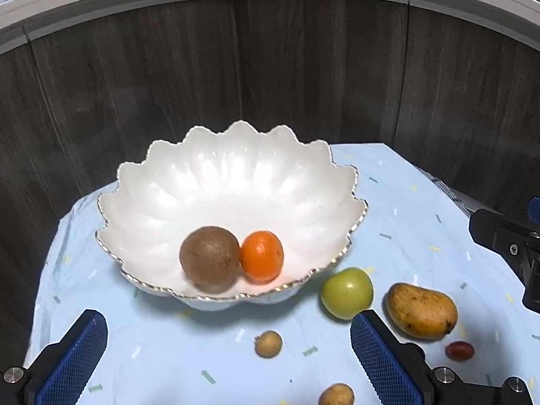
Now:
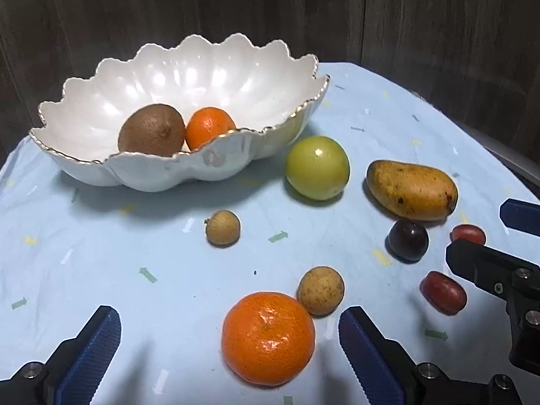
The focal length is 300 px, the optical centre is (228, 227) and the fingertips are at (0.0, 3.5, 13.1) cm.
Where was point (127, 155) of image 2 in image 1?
[200, 300]
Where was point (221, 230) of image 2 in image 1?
[268, 348]
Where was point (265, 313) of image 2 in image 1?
out of view
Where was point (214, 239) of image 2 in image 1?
[261, 353]
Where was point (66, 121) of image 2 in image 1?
[124, 213]
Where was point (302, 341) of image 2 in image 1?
out of view
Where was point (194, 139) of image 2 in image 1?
[248, 262]
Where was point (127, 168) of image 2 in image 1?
[196, 303]
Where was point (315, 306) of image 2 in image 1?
out of view
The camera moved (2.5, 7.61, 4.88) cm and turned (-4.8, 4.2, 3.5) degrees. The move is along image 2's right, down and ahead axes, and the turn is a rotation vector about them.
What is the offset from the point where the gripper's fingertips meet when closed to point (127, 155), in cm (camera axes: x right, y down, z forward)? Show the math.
Match in image 1: (200, 300)
Lens distortion: small
With the camera's turn undone = (200, 300) rotated by (4.8, -4.2, -3.5) degrees = (182, 277)
Shift in y = 277 - 155 = 122 px
Pixels from centre = 277 - 227 = 50 px
Depth = (focal length * move down - pixels from centre * move ahead) / shift = (300 * 7.61 - 50 * 4.88) / 122 = (2283 - 244) / 122 = 2039 / 122 = 16.7 cm
Right of the camera: about -6.0 cm
Down from the camera: about -4.3 cm
Offset = (right, down, depth) - fingertips = (-6.0, -4.3, 16.7) - (0.0, 3.5, 13.1) = (-6.0, -7.8, 3.6) cm
Is that point where the fingertips would close? no
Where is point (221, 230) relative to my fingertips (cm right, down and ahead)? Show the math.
Match in image 1: (268, 348)
Lens distortion: too large to triangulate
Depth: about 19.0 cm
Right of the camera = (x - centre x) * depth / focal length = (221 - 228) * 19.0 / 300 = -0.4 cm
Down from the camera = (y - centre y) * depth / focal length = (230 - 227) * 19.0 / 300 = 0.2 cm
Offset = (right, down, depth) - fingertips = (-0.4, 0.2, 19.0) - (0.0, 3.5, 13.1) = (-0.4, -3.3, 5.9) cm
Is that point where the fingertips would close? no
